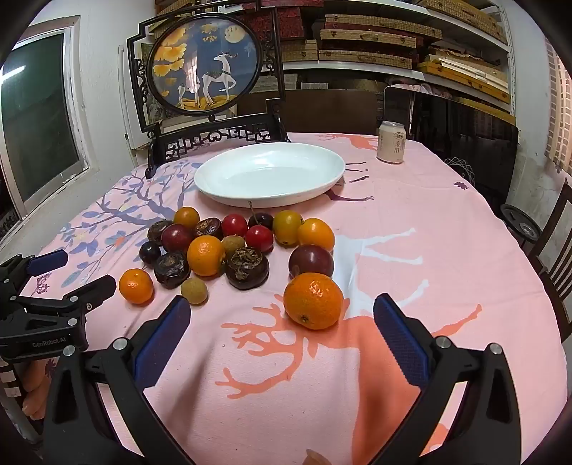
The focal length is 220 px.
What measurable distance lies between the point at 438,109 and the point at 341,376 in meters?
2.810

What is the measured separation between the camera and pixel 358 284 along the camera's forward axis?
0.189 metres

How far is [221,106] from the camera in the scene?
0.494m

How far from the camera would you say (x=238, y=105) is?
1.159 metres

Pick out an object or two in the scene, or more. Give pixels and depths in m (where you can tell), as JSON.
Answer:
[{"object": "empty white plate", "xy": [222, 189]}, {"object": "pale drink can", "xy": [391, 142], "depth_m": 0.406}]

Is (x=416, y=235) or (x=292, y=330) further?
(x=416, y=235)

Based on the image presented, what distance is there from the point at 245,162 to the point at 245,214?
185 millimetres

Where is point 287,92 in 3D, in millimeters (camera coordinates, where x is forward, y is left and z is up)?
(1065, -27, 804)

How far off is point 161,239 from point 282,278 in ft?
0.485

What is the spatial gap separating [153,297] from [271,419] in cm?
16.3

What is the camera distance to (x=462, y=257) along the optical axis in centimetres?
19.4

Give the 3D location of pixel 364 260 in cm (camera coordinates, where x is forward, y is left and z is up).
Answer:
(21.3, -8.3, -2.7)

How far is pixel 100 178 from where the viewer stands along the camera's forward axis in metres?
0.985

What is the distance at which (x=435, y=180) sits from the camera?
1.150 feet

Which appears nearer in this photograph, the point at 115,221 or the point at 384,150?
the point at 115,221

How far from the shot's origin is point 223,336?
0.512ft

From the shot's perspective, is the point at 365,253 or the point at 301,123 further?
the point at 301,123

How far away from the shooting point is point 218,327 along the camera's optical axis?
6.44 inches
